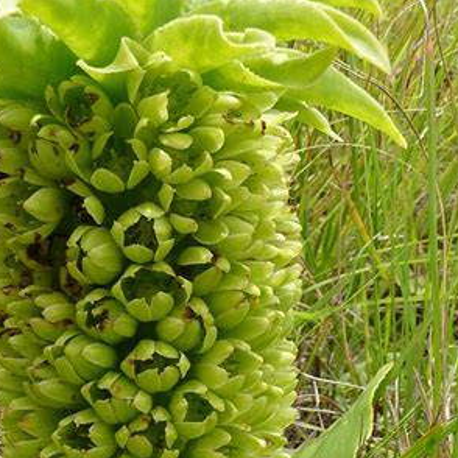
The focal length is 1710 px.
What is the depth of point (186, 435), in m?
0.455
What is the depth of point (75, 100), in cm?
44.7
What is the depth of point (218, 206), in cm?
44.3
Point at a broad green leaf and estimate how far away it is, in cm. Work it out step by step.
Position in the image: (299, 22)
Edges: (201, 5), (382, 45)
Size in the image = √((382 - 201)² + (45 - 5)²) = 185 px
True size ≈ 4.7 cm
Distance from the camera = focal length × true size / size in the image = 1710 × 4.7 / 185 = 43.4 cm
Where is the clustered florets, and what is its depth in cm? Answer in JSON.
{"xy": [136, 217], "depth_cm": 43.7}
